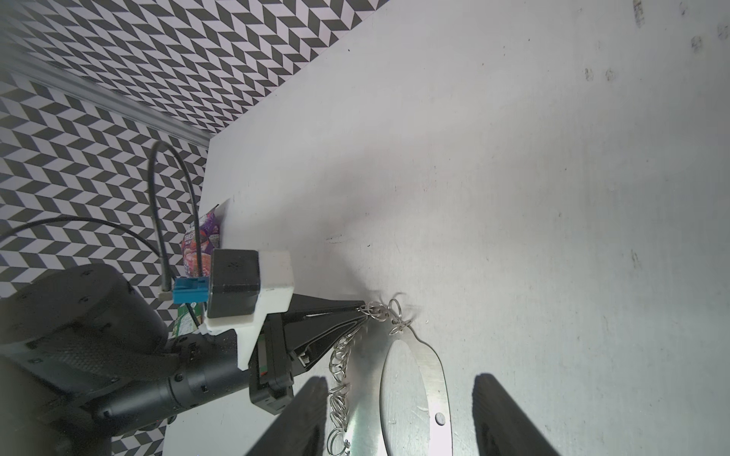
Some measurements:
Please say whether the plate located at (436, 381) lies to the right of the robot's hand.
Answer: yes
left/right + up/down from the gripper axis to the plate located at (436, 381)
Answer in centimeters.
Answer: You'd move 4.1 centimeters to the right and 10.5 centimeters down.
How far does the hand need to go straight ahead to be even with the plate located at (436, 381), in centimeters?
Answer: 7.8 centimeters in the pointing direction.
